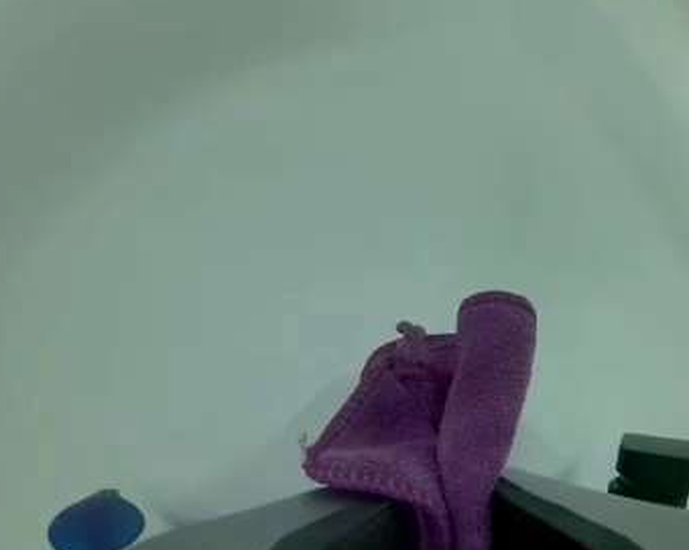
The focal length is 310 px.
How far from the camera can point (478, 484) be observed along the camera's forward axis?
2.61 inches

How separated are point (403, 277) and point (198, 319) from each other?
3.91 inches

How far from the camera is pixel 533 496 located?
56 millimetres

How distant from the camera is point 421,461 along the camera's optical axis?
7.6cm

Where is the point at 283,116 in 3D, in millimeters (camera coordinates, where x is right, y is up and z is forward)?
(-35, 83, 160)

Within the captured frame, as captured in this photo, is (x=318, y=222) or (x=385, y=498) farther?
(x=318, y=222)

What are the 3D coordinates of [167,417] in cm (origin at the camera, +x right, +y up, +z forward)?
(-8.4, -6.1, 12.9)

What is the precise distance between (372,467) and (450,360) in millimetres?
41

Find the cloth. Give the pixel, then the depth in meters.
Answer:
(464, 406), 0.078 meters

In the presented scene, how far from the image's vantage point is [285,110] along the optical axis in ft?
0.529

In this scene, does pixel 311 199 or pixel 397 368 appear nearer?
pixel 397 368

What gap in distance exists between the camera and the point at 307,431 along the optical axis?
5.38 inches

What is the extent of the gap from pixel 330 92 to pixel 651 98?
1.307 ft

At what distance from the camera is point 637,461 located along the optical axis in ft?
0.312

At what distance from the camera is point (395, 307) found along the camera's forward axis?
0.500 feet

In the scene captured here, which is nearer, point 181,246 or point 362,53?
point 181,246

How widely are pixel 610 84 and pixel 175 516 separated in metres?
0.487

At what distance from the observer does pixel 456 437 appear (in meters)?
0.075
